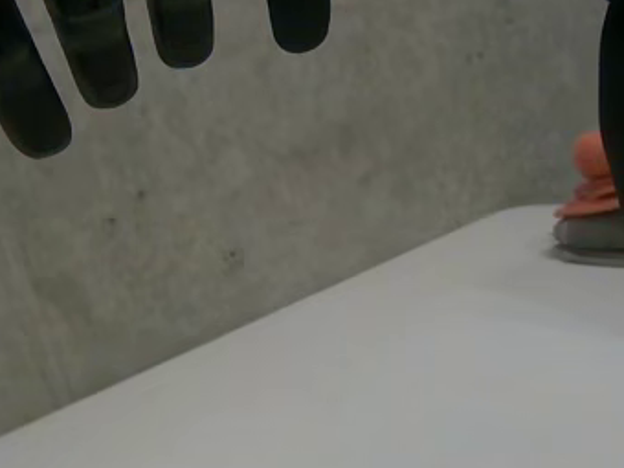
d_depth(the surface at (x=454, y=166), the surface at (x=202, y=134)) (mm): 205
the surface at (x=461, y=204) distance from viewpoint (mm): 968
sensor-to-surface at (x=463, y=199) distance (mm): 968
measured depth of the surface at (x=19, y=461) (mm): 567
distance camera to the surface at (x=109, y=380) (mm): 696
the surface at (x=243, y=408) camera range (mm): 552
